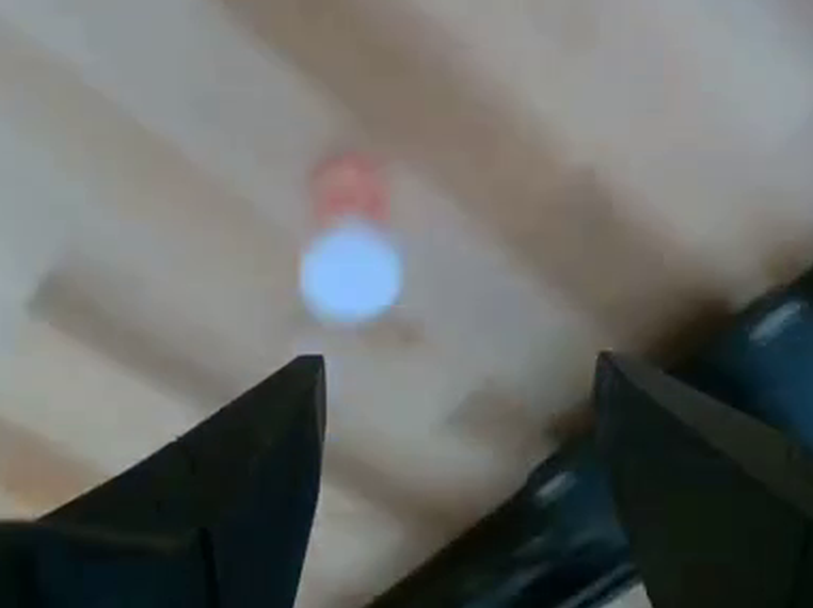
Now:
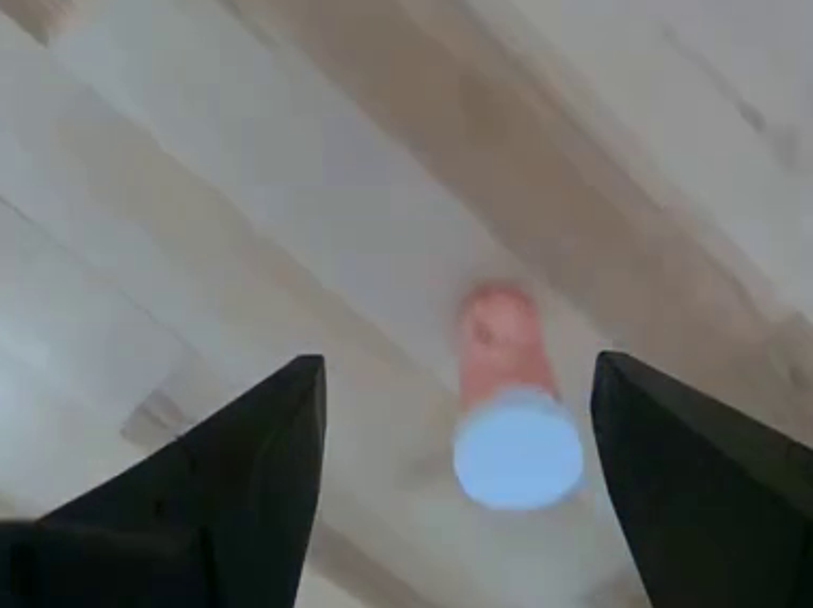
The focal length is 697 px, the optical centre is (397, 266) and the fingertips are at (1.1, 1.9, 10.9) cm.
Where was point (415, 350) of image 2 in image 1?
[278, 216]
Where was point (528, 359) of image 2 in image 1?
[370, 214]
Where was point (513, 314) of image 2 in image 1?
[358, 178]
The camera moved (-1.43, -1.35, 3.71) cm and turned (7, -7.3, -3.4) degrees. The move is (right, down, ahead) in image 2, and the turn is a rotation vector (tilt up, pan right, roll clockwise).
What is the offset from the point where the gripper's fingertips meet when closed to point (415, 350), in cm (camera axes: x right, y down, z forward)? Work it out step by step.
In image 1: (278, 216)
Lens distortion: small
Without the rotation = (278, 216) rotated by (-7, 7.3, 3.4) degrees = (369, 297)
Disparity in y = 297 − 350 = -53 px
Pixels from centre = 297 − 266 = 31 px
Depth = (focal length × move down − pixels from centre × move ahead) / disparity = (697 × (-1.35) − 31 × 3.71) / (-53) = (-940.95 − 115.01) / (-53) = -1055.96 / (-53) = 19.9 cm
Right of the camera = (x − centre x) × depth / focal length = (415 − 397) × 19.9 / 697 = 0.5 cm
Down from the camera = (y − centre y) × depth / focal length = (350 − 266) × 19.9 / 697 = 2.4 cm
From the fingertips = (right, down, depth) − fingertips = (0.5, 2.4, 19.9) − (1.1, 1.9, 10.9) = (-0.6, 0.5, 9.0) cm
If I closed now, would that point be between the fingertips? no
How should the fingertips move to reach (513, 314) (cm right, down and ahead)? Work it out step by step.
In image 1: (358, 178)
Lens distortion: small
Without the rotation = (358, 178) rotated by (-7, 7.3, 3.4) degrees = (450, 264)
Disparity in x = 450 − 513 = -63 px
Pixels from centre = 450 − 397 = 53 px
Depth = (focal length × move right − pixels from centre × move ahead) / disparity = (697 × (-1.43) − 53 × 3.71) / (-63) = (-996.71 − 196.63) / (-63) = -1193.34 / (-63) = 18.9 cm
Right of the camera = (x − centre x) × depth / focal length = (513 − 397) × 18.9 / 697 = 3.1 cm
Down from the camera = (y − centre y) × depth / focal length = (314 − 266) × 18.9 / 697 = 1.3 cm
From the fingertips = (right, down, depth) − fingertips = (3.1, 1.3, 18.9) − (1.1, 1.9, 10.9) = (2.0, -0.6, 8.0) cm
If I closed now, would that point be between the fingertips? no
